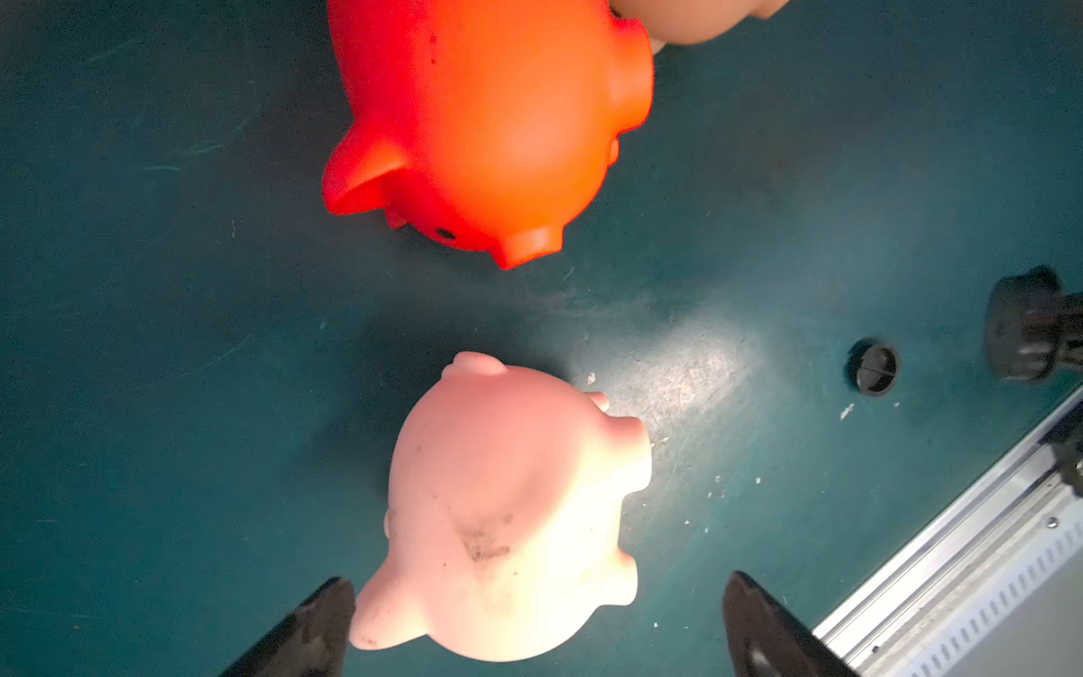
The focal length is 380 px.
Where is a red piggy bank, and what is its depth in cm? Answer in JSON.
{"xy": [494, 92], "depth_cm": 10.8}
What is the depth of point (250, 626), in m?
0.214
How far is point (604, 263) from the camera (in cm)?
21.9
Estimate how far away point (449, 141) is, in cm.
11.3
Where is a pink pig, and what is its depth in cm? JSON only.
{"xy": [516, 469], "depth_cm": 13.3}
